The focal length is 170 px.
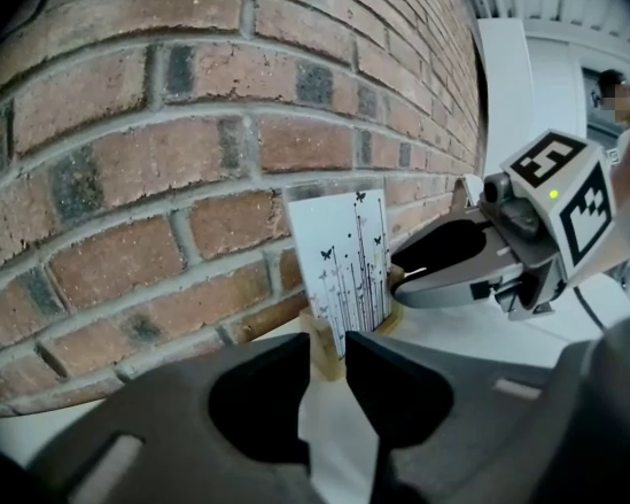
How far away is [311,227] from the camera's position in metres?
0.103

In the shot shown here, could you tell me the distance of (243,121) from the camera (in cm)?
10.6

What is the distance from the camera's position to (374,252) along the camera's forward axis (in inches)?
5.46

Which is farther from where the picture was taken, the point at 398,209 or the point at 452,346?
the point at 398,209

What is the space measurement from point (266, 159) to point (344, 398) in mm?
198

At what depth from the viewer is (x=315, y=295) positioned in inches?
4.36

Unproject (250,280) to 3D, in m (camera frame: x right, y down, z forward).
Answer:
(-0.060, 0.027, 0.157)

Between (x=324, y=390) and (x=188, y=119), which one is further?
(x=324, y=390)

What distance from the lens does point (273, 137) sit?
0.124 m

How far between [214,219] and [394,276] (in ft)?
0.525

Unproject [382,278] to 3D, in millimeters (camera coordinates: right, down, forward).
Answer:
(61, 24, 149)

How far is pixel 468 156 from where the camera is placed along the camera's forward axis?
559 millimetres

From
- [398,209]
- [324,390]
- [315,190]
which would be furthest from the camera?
[398,209]

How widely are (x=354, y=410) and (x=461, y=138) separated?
796mm

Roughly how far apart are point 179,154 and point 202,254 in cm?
7.4

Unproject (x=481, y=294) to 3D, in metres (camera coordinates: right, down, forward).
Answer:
(0.120, 0.032, 0.093)

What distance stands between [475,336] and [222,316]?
10.22 inches

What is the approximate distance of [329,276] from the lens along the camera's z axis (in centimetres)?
11.5

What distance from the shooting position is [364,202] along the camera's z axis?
0.126 meters

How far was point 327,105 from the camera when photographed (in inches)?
5.41

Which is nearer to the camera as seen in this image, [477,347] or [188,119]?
[188,119]

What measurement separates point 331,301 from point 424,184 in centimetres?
34.7

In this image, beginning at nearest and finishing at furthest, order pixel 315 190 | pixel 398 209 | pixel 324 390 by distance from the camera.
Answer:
pixel 324 390
pixel 315 190
pixel 398 209
